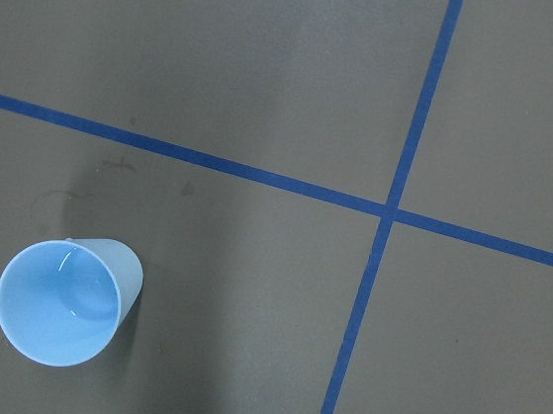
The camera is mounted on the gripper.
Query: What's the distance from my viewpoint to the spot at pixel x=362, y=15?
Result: 0.34 metres
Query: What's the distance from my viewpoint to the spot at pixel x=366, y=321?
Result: 0.36 metres
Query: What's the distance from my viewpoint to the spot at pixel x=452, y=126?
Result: 0.35 metres
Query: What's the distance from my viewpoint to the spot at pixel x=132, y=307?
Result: 0.36 metres
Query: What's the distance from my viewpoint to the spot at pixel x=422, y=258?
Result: 0.36 metres
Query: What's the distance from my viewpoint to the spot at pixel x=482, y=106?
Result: 0.35 metres
